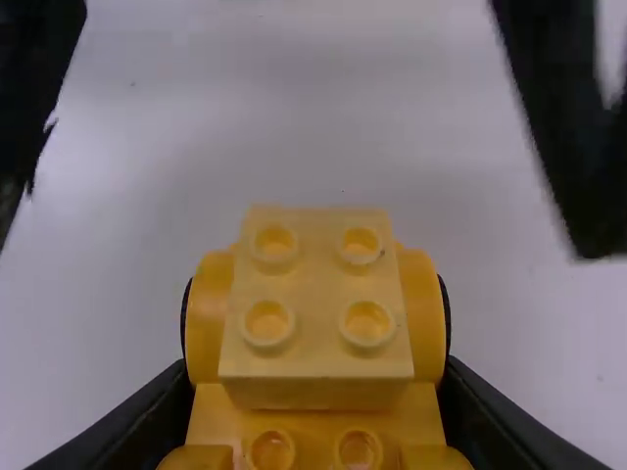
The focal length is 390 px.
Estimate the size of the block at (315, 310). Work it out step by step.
Real size ≈ 3.9 cm
Opposite edges: (315, 408), (317, 209)
Apparent size = √((317 - 315)² + (408 - 209)²) = 199 px
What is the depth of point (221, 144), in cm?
17.2
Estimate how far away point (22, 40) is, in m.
0.073
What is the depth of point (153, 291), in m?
0.123
